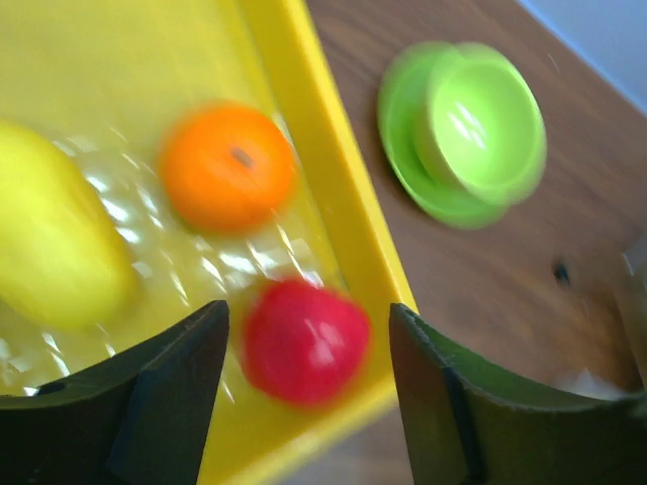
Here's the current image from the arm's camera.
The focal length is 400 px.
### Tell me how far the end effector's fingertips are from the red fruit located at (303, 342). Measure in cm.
6.5

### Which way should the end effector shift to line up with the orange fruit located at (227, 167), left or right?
left

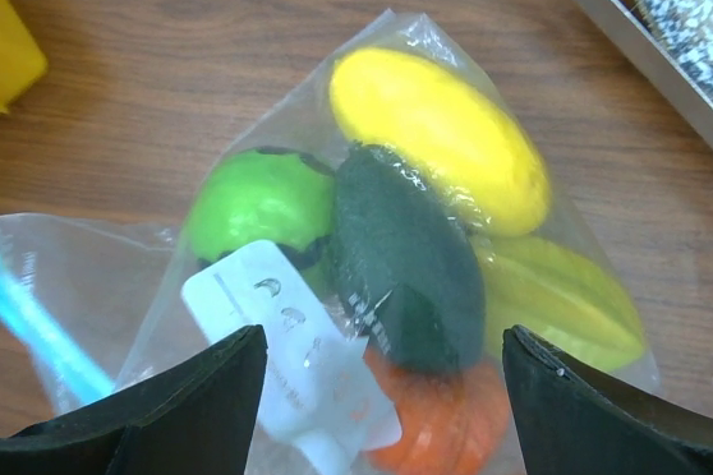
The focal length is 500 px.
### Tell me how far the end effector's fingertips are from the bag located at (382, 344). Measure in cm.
2.8

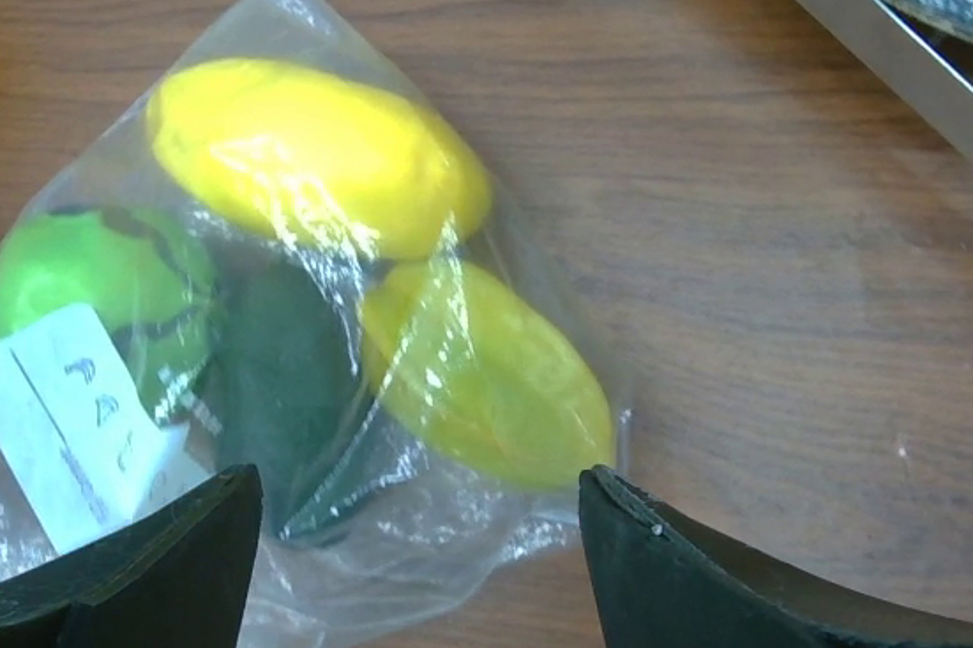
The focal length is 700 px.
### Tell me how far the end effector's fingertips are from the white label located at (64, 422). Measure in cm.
10.3

